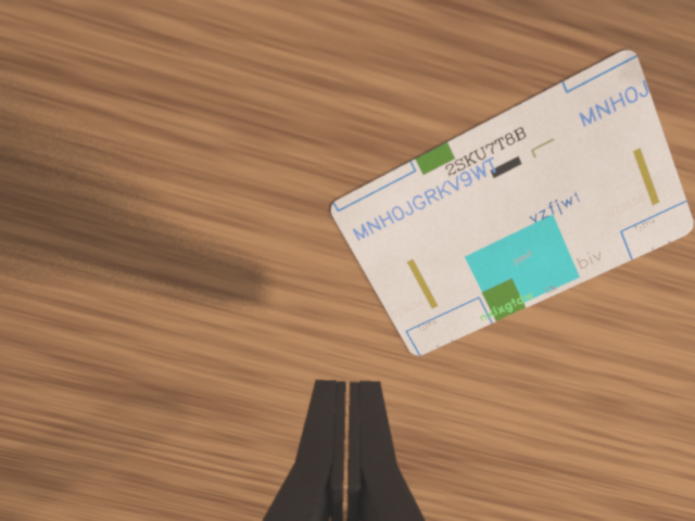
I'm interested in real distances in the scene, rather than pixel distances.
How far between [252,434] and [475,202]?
0.101m

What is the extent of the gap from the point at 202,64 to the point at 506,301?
105 mm

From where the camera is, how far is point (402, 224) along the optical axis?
0.157 m

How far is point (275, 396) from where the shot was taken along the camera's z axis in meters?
0.178

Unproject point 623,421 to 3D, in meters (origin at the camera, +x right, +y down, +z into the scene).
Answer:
(0.087, 0.051, 0.180)

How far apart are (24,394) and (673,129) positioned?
0.203 metres

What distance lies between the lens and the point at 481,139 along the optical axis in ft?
0.487

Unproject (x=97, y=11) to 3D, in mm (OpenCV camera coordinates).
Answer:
(-61, -61, 139)

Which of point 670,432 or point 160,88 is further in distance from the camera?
point 670,432

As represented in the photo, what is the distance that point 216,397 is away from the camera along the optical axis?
0.179 m

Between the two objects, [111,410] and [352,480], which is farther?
[111,410]

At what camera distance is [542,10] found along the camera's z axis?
5.44 inches

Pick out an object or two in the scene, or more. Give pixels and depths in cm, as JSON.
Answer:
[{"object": "card", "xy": [519, 206], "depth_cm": 15.5}]

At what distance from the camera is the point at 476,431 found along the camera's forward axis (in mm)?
182

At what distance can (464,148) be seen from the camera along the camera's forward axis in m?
0.149

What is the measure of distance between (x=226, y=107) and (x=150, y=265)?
0.050 metres

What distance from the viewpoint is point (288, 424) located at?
7.17 inches
